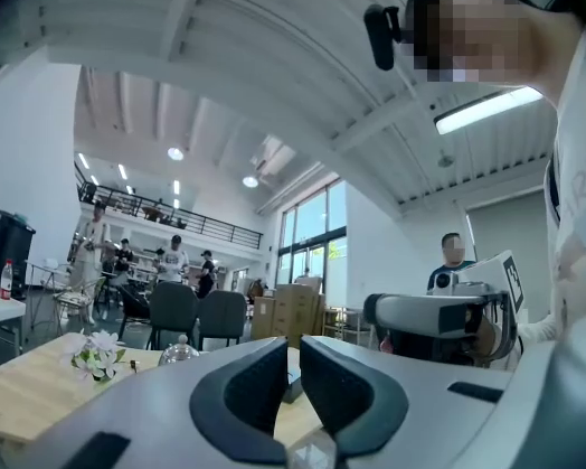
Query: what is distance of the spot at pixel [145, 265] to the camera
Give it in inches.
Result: 187.3 in
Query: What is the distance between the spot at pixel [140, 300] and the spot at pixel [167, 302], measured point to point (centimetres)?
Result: 59.5 cm
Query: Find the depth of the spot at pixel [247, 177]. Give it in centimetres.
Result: 596.4 cm
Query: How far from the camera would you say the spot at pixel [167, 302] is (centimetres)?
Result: 116.2 cm
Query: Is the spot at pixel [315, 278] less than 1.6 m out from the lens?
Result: no
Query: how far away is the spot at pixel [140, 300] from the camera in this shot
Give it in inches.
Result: 52.8 in
